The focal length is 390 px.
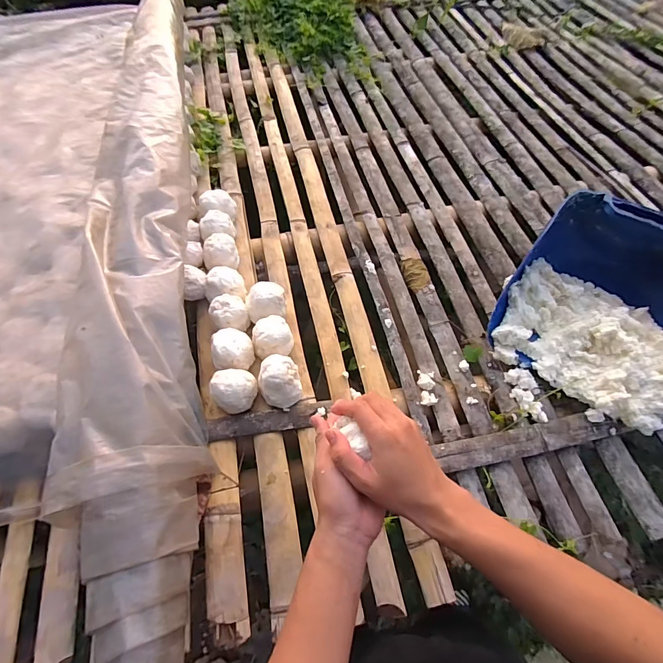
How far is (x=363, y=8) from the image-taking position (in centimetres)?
144.8

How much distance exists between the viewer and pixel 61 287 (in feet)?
2.244

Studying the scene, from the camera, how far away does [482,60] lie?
1265mm

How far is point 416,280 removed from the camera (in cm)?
78.8

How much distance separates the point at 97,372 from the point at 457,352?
56.9 centimetres

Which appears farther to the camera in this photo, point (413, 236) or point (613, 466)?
point (413, 236)

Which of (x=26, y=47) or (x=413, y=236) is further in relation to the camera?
(x=26, y=47)

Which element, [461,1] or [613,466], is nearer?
[613,466]

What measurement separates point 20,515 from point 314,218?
2.397 feet

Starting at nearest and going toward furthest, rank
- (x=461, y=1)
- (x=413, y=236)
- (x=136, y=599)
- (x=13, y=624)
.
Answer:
1. (x=136, y=599)
2. (x=13, y=624)
3. (x=413, y=236)
4. (x=461, y=1)

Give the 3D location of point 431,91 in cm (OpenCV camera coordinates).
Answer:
(30.1, -72.1, 118.1)

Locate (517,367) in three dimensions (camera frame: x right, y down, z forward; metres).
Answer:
(0.317, 0.061, 0.669)

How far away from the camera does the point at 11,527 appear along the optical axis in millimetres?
544

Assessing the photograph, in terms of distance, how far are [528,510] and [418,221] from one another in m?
0.603

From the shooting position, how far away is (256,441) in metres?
0.617

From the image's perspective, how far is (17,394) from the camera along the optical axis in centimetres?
59.7

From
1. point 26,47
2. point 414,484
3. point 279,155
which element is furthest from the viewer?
point 26,47

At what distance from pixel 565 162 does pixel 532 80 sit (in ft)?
1.330

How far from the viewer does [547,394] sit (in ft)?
2.124

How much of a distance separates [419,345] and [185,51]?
1.233 meters

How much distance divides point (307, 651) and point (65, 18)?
6.118ft

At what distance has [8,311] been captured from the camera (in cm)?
68.4

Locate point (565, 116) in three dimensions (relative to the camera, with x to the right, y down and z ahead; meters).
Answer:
(0.648, -0.595, 1.086)
